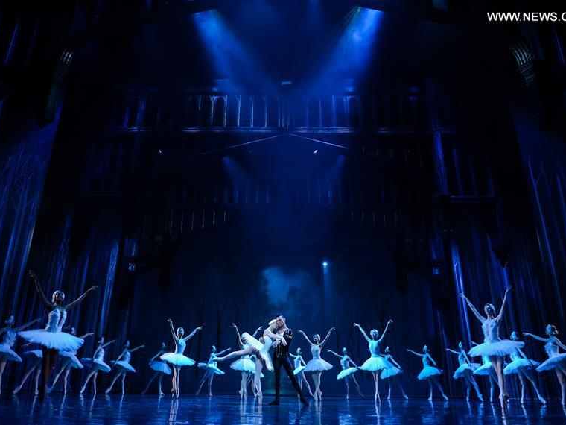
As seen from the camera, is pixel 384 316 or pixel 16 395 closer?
pixel 16 395

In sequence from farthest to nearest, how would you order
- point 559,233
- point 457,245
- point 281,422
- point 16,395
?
point 457,245, point 559,233, point 16,395, point 281,422

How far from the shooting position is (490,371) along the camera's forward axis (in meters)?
8.42

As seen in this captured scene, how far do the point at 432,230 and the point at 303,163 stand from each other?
5.35 metres

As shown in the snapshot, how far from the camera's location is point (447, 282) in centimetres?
1270

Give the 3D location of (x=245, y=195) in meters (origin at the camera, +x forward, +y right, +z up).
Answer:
(15.50, -1.46, 0.64)

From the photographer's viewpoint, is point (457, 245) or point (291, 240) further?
point (291, 240)

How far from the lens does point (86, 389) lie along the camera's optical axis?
12413 mm

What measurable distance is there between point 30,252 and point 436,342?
1313 cm

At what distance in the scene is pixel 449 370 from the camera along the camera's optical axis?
43.1 feet

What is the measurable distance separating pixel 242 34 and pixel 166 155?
16.0 ft

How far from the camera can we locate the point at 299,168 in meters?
15.5

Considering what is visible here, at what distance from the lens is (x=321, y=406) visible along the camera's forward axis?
18.9ft

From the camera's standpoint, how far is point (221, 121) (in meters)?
14.2

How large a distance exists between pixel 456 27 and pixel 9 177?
41.8 feet

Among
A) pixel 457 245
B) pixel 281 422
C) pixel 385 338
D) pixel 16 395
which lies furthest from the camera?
pixel 385 338

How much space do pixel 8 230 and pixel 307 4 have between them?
35.0ft

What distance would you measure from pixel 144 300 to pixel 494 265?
1257cm

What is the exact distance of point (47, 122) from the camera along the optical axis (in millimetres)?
8562

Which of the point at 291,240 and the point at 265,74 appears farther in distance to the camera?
the point at 291,240

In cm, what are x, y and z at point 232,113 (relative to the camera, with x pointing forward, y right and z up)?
(1413, -177, 347)

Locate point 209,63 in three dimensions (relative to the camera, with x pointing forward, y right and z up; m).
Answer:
(13.97, -2.56, 5.17)

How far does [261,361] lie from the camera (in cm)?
621
